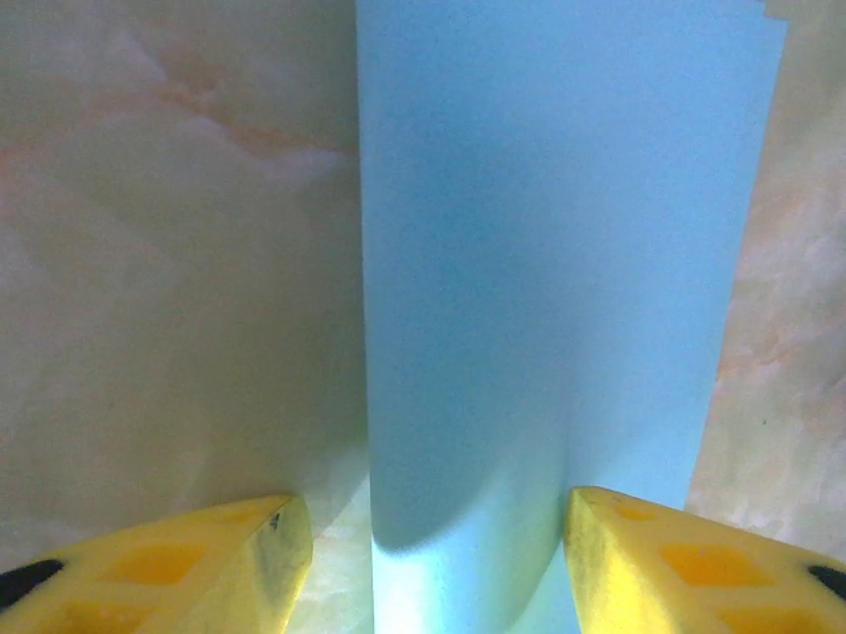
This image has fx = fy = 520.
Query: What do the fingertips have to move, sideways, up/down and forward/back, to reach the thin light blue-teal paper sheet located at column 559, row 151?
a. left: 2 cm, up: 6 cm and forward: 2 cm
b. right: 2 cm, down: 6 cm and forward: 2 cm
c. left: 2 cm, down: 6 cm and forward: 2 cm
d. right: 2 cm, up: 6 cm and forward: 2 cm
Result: d
